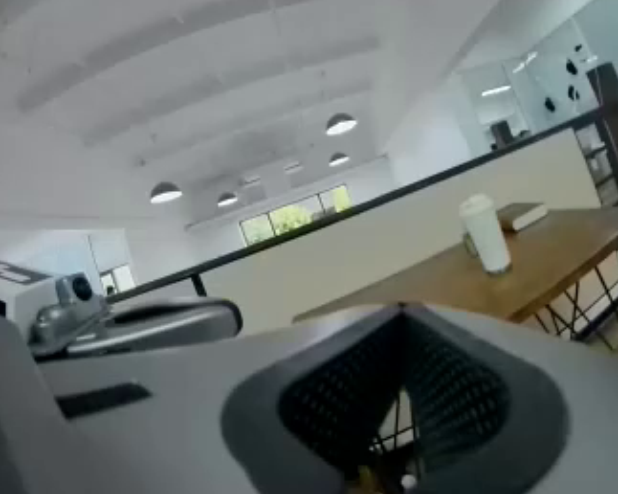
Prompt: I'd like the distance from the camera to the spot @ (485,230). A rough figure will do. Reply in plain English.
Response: In this image, the depth of the spot @ (485,230) is roughly 580 millimetres.

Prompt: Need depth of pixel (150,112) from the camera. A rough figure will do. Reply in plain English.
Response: The estimated depth of pixel (150,112) from the camera is 4248 millimetres.

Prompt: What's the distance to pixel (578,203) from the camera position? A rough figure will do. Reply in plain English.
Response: From the viewpoint of this photo, pixel (578,203) is 957 millimetres away.

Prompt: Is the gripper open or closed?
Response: Closed, with the fingertips touching.

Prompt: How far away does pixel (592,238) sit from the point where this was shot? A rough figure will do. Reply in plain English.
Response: From the viewpoint of this photo, pixel (592,238) is 472 millimetres away.

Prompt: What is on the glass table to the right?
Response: The table has a wooden top, not glass; a cup and what looks like a book are on it.

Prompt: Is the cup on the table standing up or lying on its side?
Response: The cup is standing upright.

